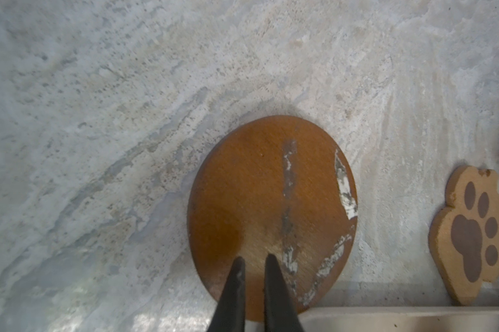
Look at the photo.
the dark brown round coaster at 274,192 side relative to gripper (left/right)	Right.
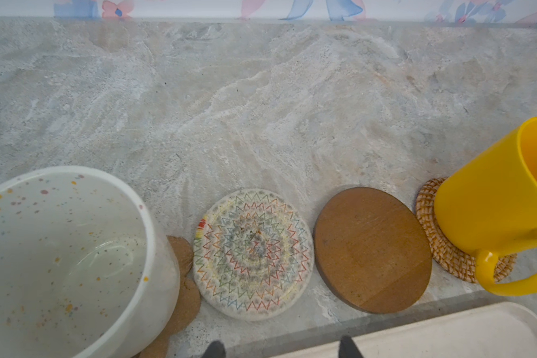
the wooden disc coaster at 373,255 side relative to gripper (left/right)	Right.
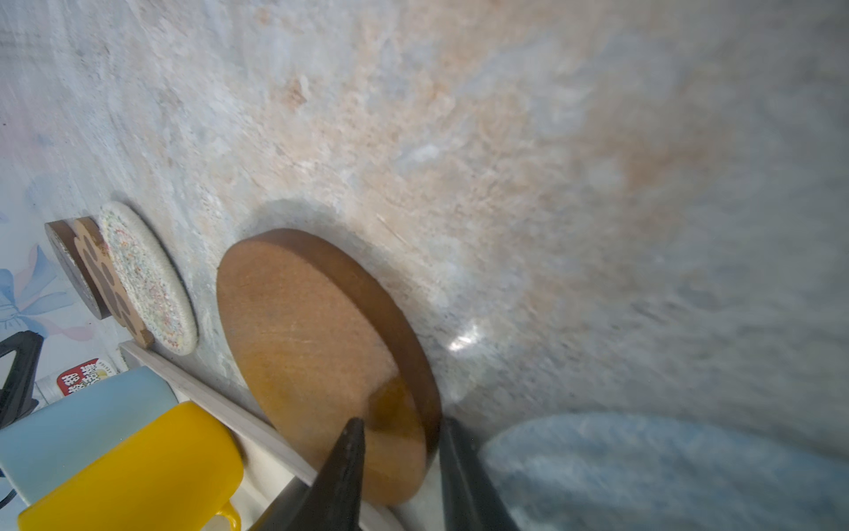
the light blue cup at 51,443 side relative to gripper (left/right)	Left.
